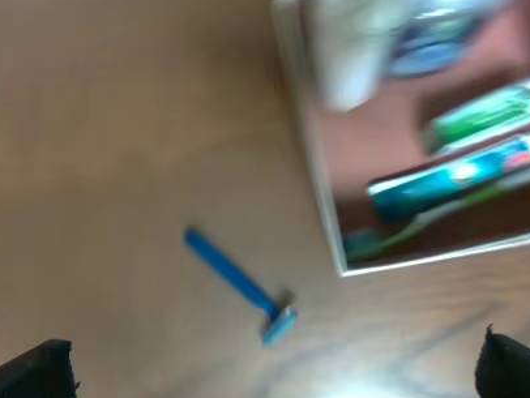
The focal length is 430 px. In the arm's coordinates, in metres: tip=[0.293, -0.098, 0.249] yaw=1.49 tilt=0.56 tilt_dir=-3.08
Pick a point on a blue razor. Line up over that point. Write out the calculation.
Blue razor: pixel (282, 315)
Where the gripper would land: (292, 281)
Gap right in the picture ≈ -0.008 m
Gap up in the picture ≈ -0.029 m
Picture right, in the arm's axes = (cos(yaw), sin(yaw)) = (cos(1.49), sin(1.49)) = (0.081, 0.997)
Picture up, in the arm's axes = (-sin(yaw), cos(yaw)) = (-0.997, 0.081)
Move = gap right * picture right + gap up * picture up = -0.008 * (0.081, 0.997) + (-0.029) * (-0.997, 0.081) = (0.028, -0.010) m
Goal = tip + move = (0.293, -0.098) + (0.028, -0.010) = (0.321, -0.108) m
Distance to move = sqrt(0.028^2 + (-0.010)^2) = 0.030 m
Lined up to begin with (within 0.02 m)? 0.030 >= 0.02, so no
